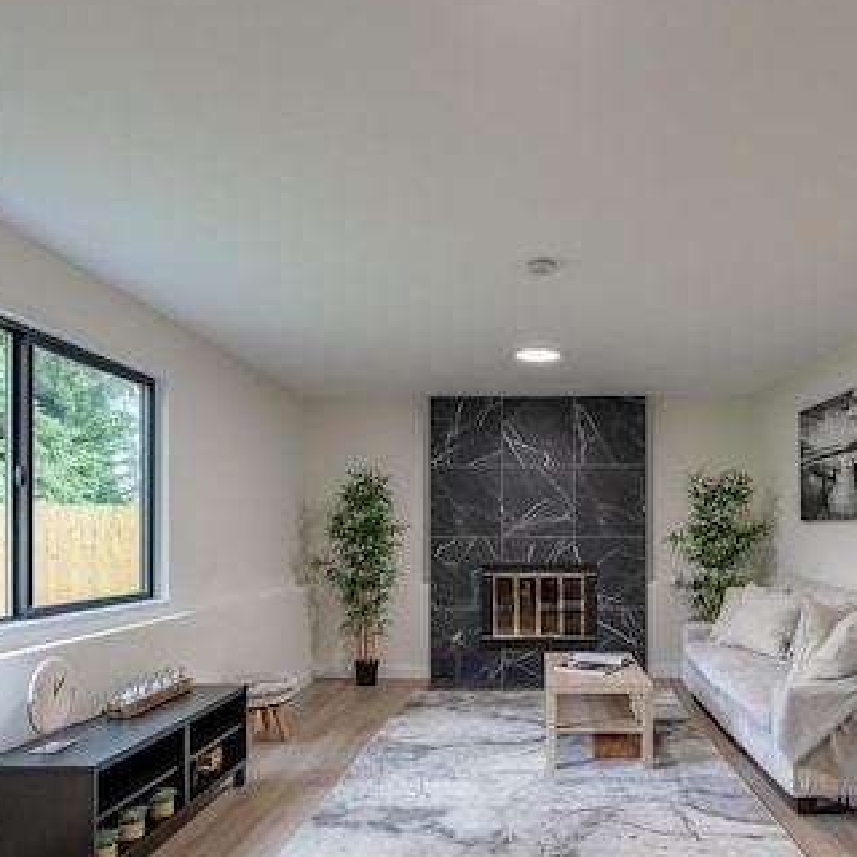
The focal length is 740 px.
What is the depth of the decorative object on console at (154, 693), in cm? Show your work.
Edge pixels: (105, 713), (190, 675)
Physical span ≈ 40.8 cm
Span in pixels = √((190 − 105)² + (713 − 675)²) = 93 px
Distance from the camera = focal length × physical span / span in pixels = 740 × 40.8 / 93 = 324.6 cm
